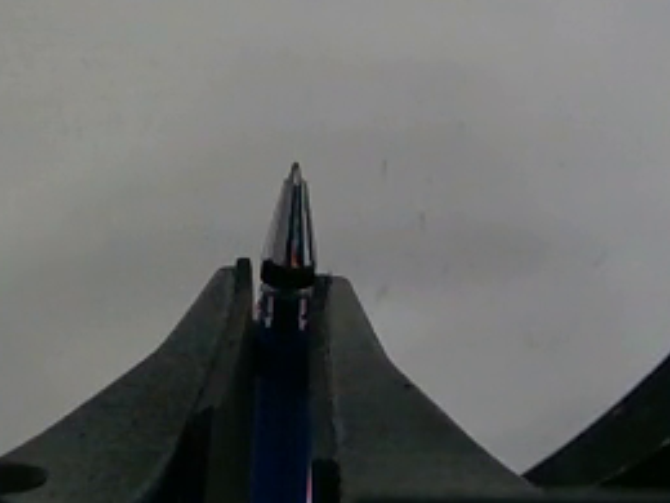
> Is the spot at x=318, y=143 or is the pen at x=295, y=230 the farther one from the camera? Tell me briefly.
The spot at x=318, y=143 lies farther out.
> How much farther than the spot at x=163, y=94 is the spot at x=483, y=199 from the camera, in centimetres? Tell me briefly.
That's about 12.6 centimeters.
> what depth is the spot at x=475, y=346 at
(in centimetres) Tell me briefly.
Its depth is about 54.7 centimeters.
> From this vantage point, how far off is the spot at x=635, y=236, in centimetres? Tell me briefly.
Estimated at 64.5 centimeters.
> Where along the depth axis is the spot at x=367, y=37, counting from the camera, in centimetres? Tell me briefly.
50.5 centimeters, roughly.
> Has the spot at x=539, y=153 got more than 100 centimeters of space between it and the camera? (yes/no)
No.
> What is the Euclidean distance between the pen at x=295, y=230 and the spot at x=318, y=143, in centimetres? Tell me briefly.
Looks like 33.8 centimeters.
